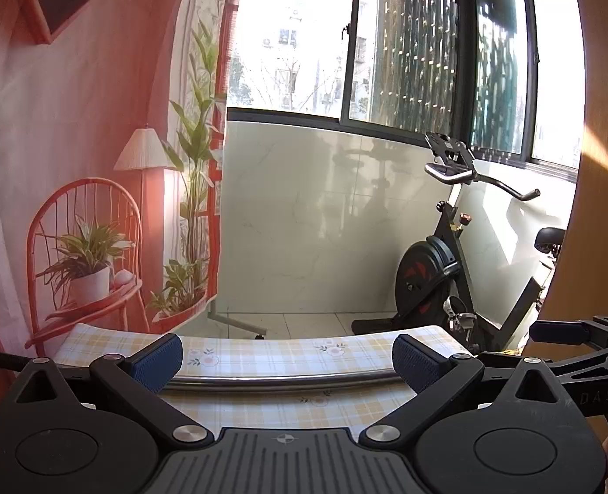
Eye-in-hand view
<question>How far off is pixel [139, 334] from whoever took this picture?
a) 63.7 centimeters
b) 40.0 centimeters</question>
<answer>a</answer>
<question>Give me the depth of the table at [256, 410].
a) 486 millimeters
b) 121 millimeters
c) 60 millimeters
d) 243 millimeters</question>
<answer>a</answer>
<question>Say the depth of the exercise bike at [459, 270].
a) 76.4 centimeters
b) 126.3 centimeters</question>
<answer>b</answer>
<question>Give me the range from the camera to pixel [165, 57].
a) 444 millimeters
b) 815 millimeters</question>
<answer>b</answer>
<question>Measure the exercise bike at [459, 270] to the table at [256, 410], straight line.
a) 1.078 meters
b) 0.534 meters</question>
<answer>a</answer>
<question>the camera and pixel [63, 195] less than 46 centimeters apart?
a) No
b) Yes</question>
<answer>a</answer>
